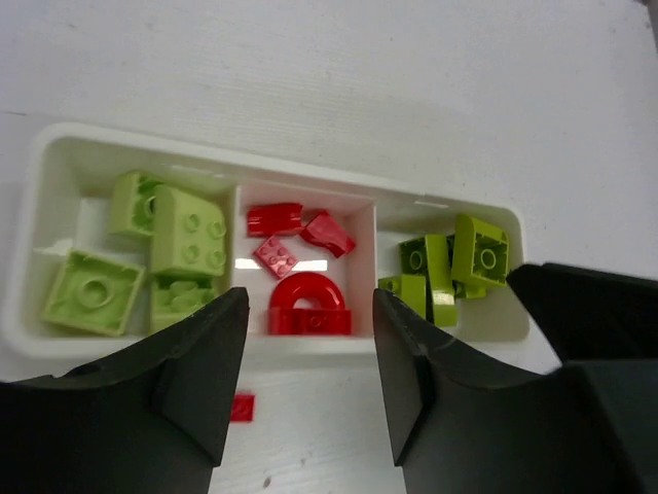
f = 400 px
Compared with the tiny red lego seen at x=323, y=232, which side is the white tray seen at x=76, y=159 on in the image, left or right?
left

Is the tiny red lego seen at x=323, y=232 less than 32 millimeters wide from edge to edge?
yes

